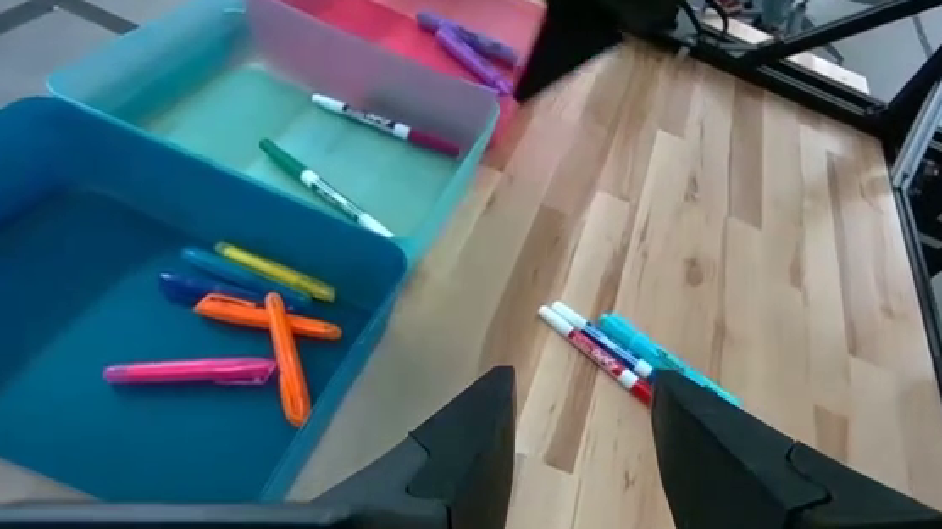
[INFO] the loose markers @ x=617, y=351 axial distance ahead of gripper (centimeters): 27.9
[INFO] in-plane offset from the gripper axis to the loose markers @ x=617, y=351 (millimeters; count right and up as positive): 44, -121
